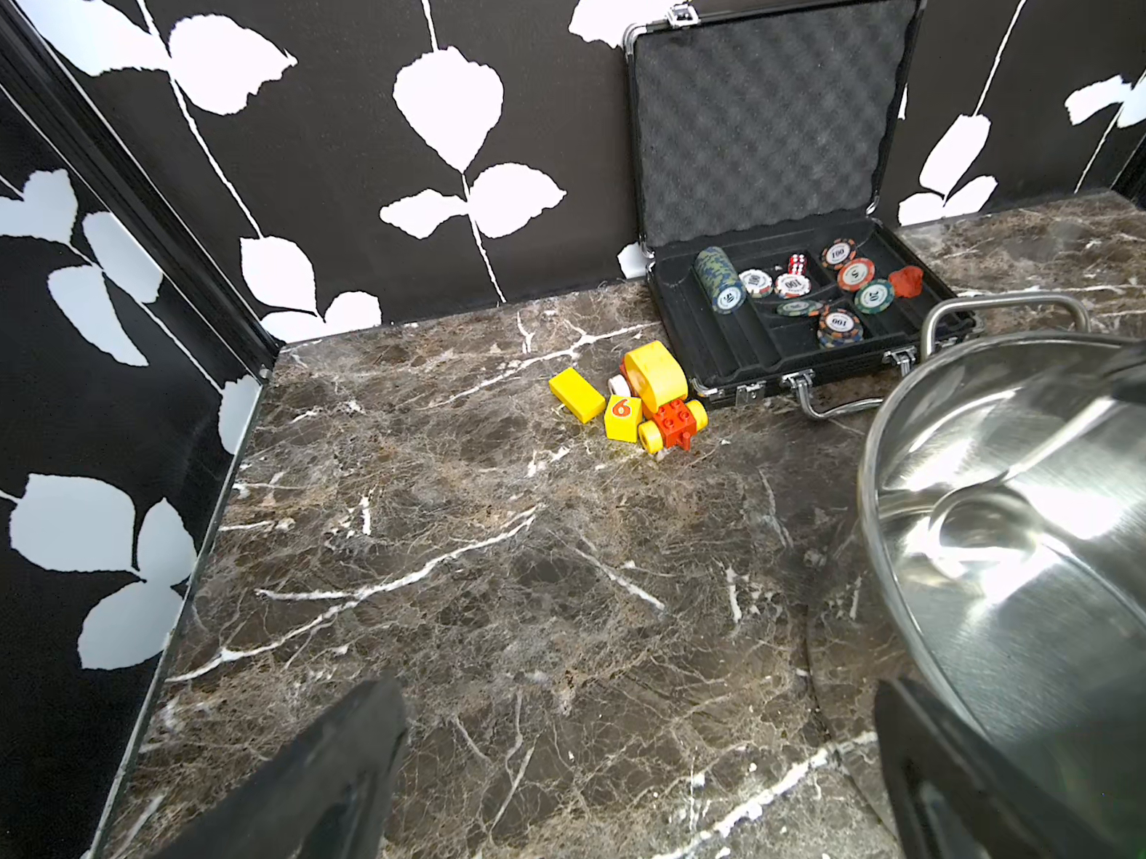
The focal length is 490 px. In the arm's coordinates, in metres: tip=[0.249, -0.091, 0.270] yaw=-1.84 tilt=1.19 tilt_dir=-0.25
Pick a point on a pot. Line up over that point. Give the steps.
Pot: pixel (1101, 488)
Spot straight below the gripper: (657, 821)
Error right in the image ≈ 0.297 m
Error up in the image ≈ 0.156 m
Image right, in the arm's axes = (cos(yaw), sin(yaw)) = (cos(-1.84), sin(-1.84)) = (-0.266, -0.964)
Image up, in the arm's axes = (-sin(yaw), cos(yaw)) = (0.964, -0.266)
Move = error right × image right + error up × image up = 0.297 × (-0.266, -0.964) + 0.156 × (0.964, -0.266) = (0.071, -0.328) m
New position = tip + move = (0.249, -0.091) + (0.071, -0.328) = (0.320, -0.419) m
Distance to move = √(0.071² + (-0.328)²) = 0.336 m
Lined up before moving (within 0.02 m)? 0.336 ≥ 0.02, so no
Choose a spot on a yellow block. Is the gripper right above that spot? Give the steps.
Yellow block: pixel (572, 389)
Spot straight below the gripper: (657, 821)
Error right in the image ≈ -0.074 m
Error up in the image ≈ 0.322 m
Image right, in the arm's axes = (cos(yaw), sin(yaw)) = (cos(-1.84), sin(-1.84)) = (-0.266, -0.964)
Image up, in the arm's axes = (-sin(yaw), cos(yaw)) = (0.964, -0.266)
Move = error right × image right + error up × image up = -0.074 × (-0.266, -0.964) + 0.322 × (0.964, -0.266) = (0.330, -0.014) m
New position = tip + move = (0.249, -0.091) + (0.330, -0.014) = (0.579, -0.105) m
Distance to move = √(0.330² + (-0.014)²) = 0.330 m
Lined up (within 0.02 m)? 0.330 ≥ 0.02, so no
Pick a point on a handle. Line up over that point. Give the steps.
Handle: pixel (979, 301)
Spot straight below the gripper: (657, 821)
Error right in the image ≈ 0.204 m
Error up in the image ≈ 0.220 m
Image right, in the arm's axes = (cos(yaw), sin(yaw)) = (cos(-1.84), sin(-1.84)) = (-0.266, -0.964)
Image up, in the arm's axes = (-sin(yaw), cos(yaw)) = (0.964, -0.266)
Move = error right × image right + error up × image up = 0.204 × (-0.266, -0.964) + 0.220 × (0.964, -0.266) = (0.158, -0.255) m
New position = tip + move = (0.249, -0.091) + (0.158, -0.255) = (0.407, -0.346) m
Distance to move = √(0.158² + (-0.255)²) = 0.300 m
Lined up before moving (within 0.02 m)? 0.300 ≥ 0.02, so no
